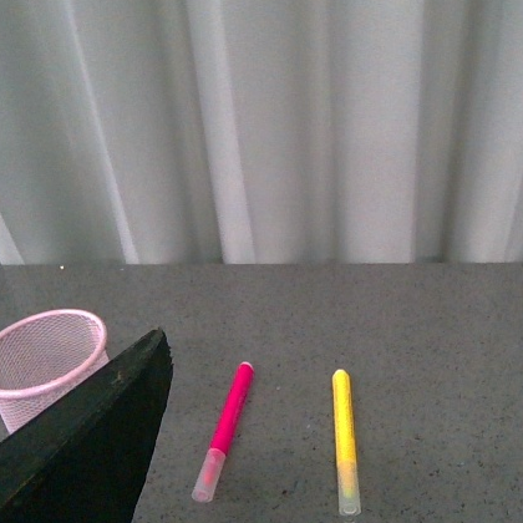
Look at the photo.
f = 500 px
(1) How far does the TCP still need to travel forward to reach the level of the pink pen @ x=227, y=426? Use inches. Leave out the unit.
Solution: 7.8
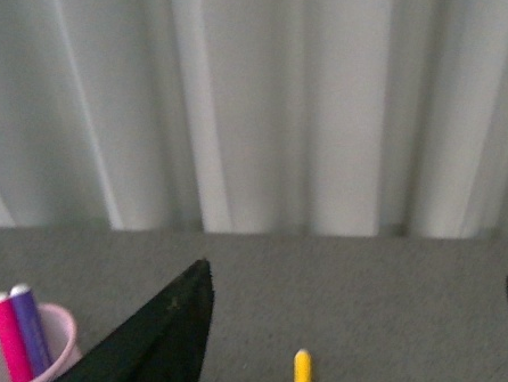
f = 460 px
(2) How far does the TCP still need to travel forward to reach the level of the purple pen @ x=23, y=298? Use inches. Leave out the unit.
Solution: 7.6
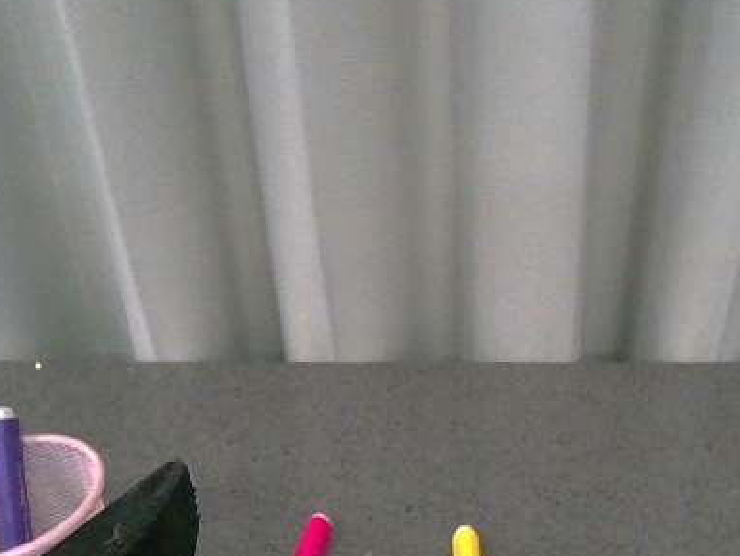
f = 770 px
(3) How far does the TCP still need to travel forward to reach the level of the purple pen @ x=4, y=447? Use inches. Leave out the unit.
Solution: 8.4
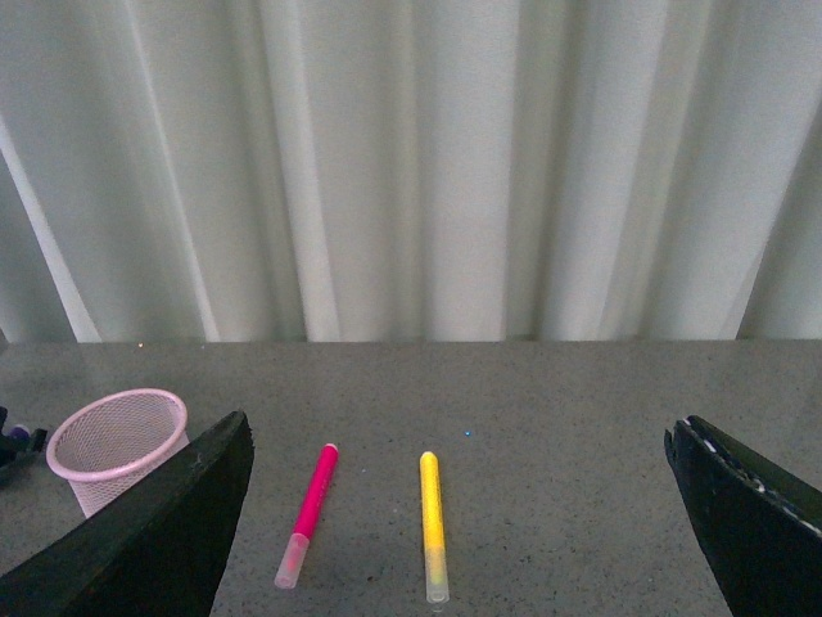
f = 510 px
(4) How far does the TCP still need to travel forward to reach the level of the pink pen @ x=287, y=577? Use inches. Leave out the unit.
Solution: 5.6
